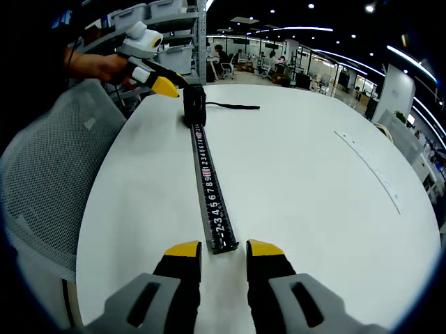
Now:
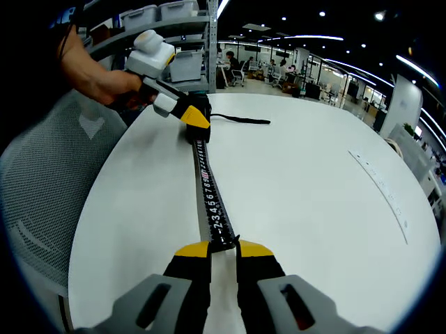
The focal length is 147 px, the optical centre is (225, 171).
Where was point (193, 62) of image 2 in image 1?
[183, 57]
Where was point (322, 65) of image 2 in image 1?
[312, 55]
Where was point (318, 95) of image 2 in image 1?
[308, 85]
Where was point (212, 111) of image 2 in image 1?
[206, 100]
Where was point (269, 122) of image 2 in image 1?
[259, 108]
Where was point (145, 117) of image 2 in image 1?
[142, 111]
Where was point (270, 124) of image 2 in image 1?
[261, 110]
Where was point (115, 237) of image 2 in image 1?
[125, 216]
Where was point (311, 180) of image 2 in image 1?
[301, 156]
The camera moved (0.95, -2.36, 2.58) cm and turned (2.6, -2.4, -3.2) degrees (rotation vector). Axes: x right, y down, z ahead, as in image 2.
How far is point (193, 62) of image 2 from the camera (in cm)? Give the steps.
Same point in image 1: (183, 57)
Lens distortion: too large to triangulate
Depth by eye ≈ 92.1 cm
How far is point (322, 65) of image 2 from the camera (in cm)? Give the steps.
Same point in image 1: (312, 55)
Lens distortion: too large to triangulate
Depth by eye ≈ 369.9 cm
